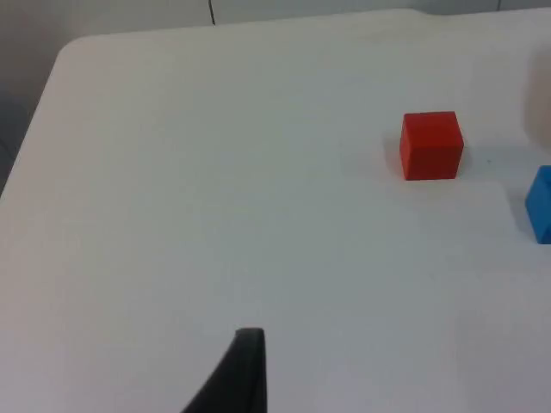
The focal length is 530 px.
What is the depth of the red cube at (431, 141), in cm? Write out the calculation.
Real span ≈ 6.5 cm
Edges: (431, 113), (431, 179)
Apparent span = 179 - 113 = 66 px
Distance = focal length · real span / apparent span = 530 · 6.5 / 66 = 52.2 cm
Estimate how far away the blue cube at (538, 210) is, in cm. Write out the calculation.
Real span ≈ 6.2 cm
Edges: (538, 172), (538, 241)
Apparent span = 241 - 172 = 69 px
Distance = focal length · real span / apparent span = 530 · 6.2 / 69 = 47.6 cm
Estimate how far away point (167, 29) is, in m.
0.759
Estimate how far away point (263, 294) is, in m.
0.459
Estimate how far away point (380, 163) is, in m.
0.556
